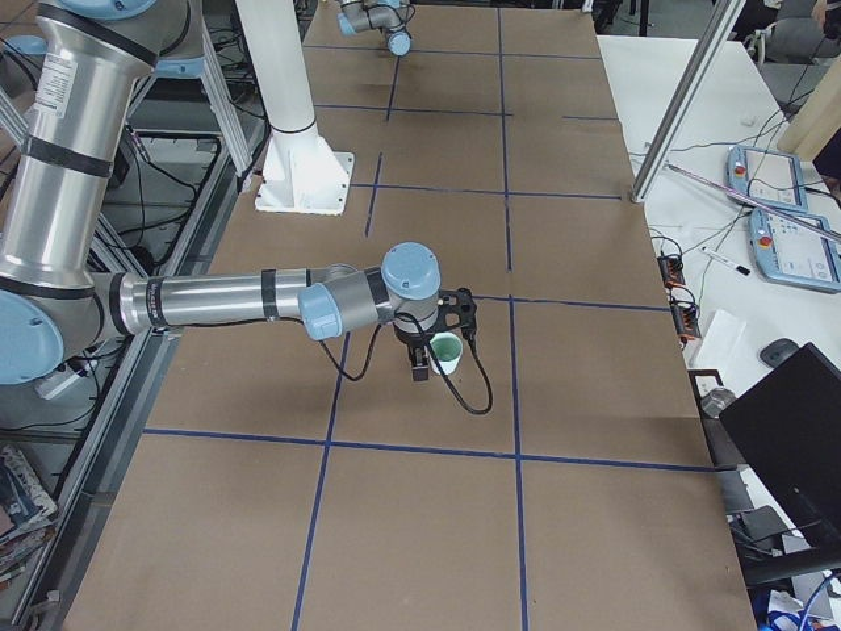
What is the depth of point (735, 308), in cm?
135.0
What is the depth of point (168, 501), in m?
0.96
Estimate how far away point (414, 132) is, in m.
1.64
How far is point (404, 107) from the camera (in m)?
1.72
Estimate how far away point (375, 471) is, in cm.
99.3
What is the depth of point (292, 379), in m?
1.11
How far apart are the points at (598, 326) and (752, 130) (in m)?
1.24
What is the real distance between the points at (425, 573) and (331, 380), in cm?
44.2
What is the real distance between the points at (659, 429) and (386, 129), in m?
1.23
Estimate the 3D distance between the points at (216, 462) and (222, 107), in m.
0.89
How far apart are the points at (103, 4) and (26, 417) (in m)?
1.90
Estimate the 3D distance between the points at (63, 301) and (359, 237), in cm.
84.7
